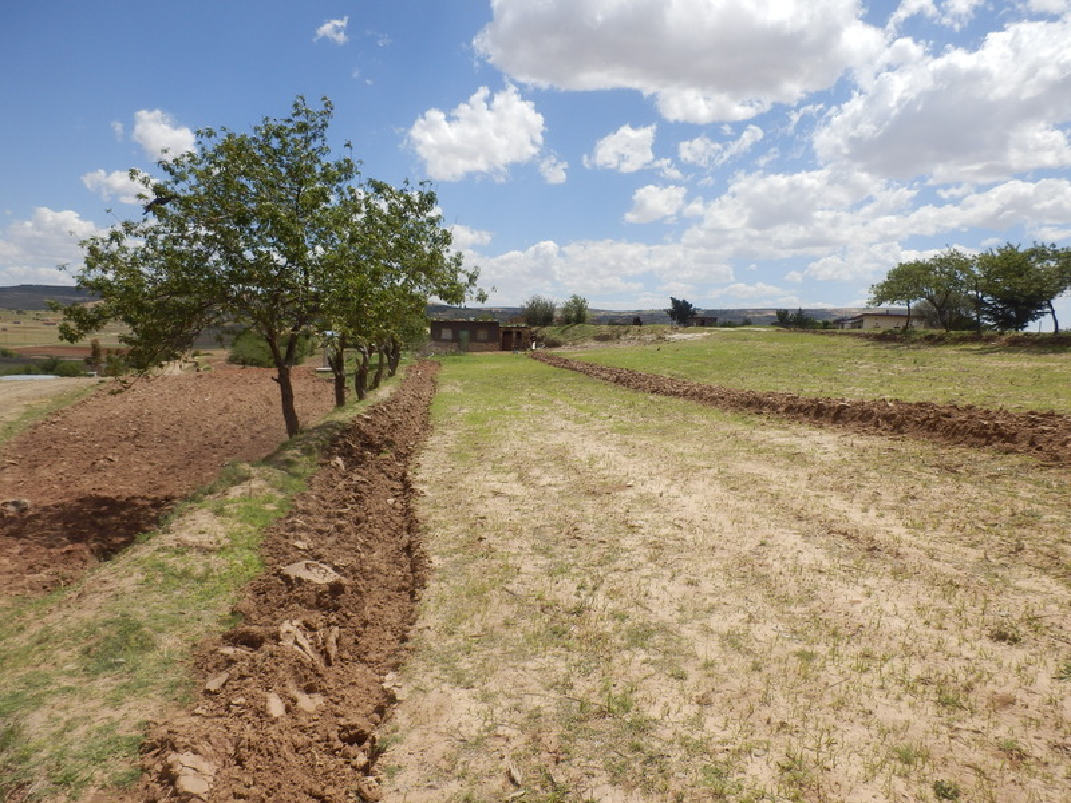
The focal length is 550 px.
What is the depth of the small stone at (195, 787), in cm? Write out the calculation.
Edge pixels: (174, 781), (210, 787)
Real size ≈ 27.6 cm
Size in pixels = sqrt((210 - 174)^2 + (787 - 781)^2) = 36 px
Distance from the camera = focal length * real size / size in pixels = 550 * 27.6 / 36 = 421.7 cm
